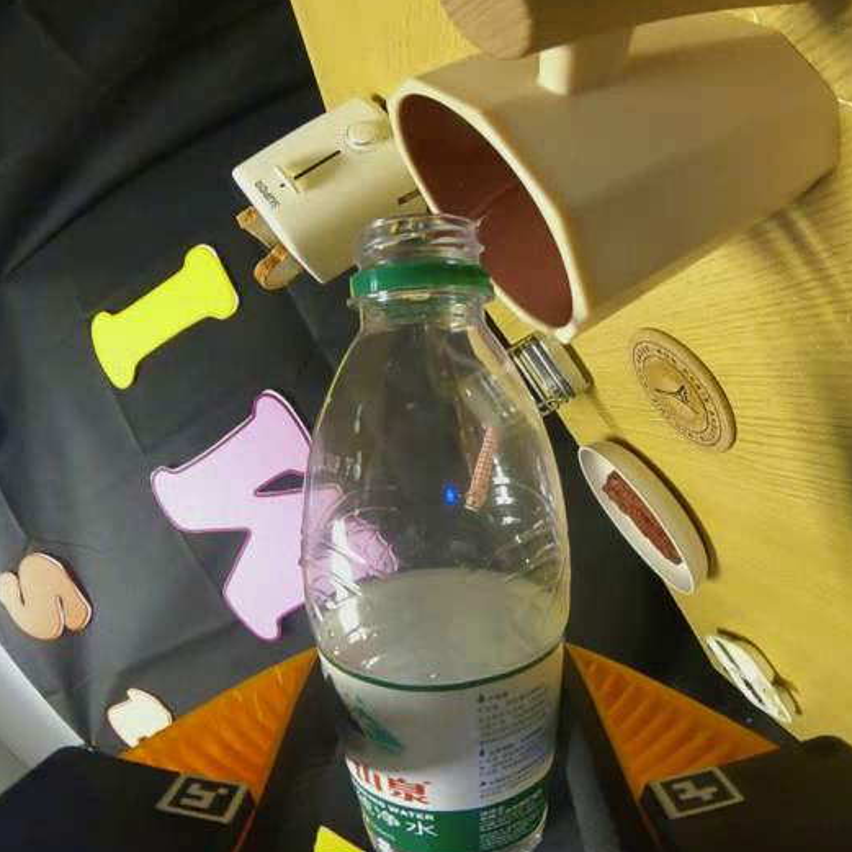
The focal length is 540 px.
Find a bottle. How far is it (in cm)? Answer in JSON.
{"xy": [435, 542], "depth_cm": 10.0}
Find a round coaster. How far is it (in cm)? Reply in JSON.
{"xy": [676, 378], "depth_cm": 34.6}
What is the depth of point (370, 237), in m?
0.107
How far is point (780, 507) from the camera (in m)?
0.335
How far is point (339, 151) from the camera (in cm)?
38.7
